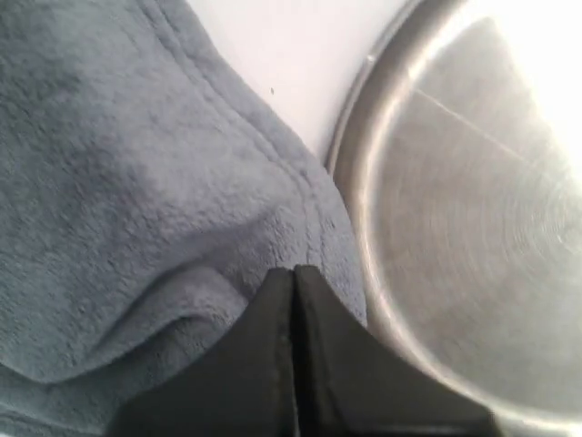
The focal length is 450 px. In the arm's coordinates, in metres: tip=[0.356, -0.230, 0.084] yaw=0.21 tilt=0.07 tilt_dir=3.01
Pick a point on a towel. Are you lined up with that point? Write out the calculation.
Towel: pixel (136, 165)
Where the gripper would land: (302, 236)
Offset right in the image ≈ -0.051 m
Offset up in the image ≈ 0.033 m
Image right, in the arm's axes = (cos(yaw), sin(yaw)) = (cos(0.21), sin(0.21)) = (0.978, 0.208)
Image up, in the arm's axes = (-sin(yaw), cos(yaw)) = (-0.208, 0.978)
Move = offset right · image right + offset up · image up = -0.051 · (0.978, 0.208) + 0.033 · (-0.208, 0.978) = (-0.057, 0.022) m
New position = tip + move = (0.356, -0.230) + (-0.057, 0.022) = (0.299, -0.208) m
Distance to move = √((-0.057)² + 0.022²) = 0.061 m
Lined up (within 0.02 m)? 0.061 ≥ 0.02, so no
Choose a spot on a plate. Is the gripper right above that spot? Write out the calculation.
Plate: pixel (455, 208)
Where the gripper would land: (302, 236)
Offset right in the image ≈ 0.070 m
Offset up in the image ≈ -0.005 m, after correcting for the viewing angle (in raw pixels, the point is above the landing spot)
Image right, in the arm's axes = (cos(yaw), sin(yaw)) = (cos(0.21), sin(0.21)) = (0.978, 0.208)
Image up, in the arm's axes = (-sin(yaw), cos(yaw)) = (-0.208, 0.978)
Move = offset right · image right + offset up · image up = 0.070 · (0.978, 0.208) + (-0.005) · (-0.208, 0.978) = (0.070, 0.010) m
New position = tip + move = (0.356, -0.230) + (0.070, 0.010) = (0.426, -0.220) m
Distance to move = √(0.070² + 0.010²) = 0.071 m
Lined up (within 0.02 m)? 0.071 ≥ 0.02, so no
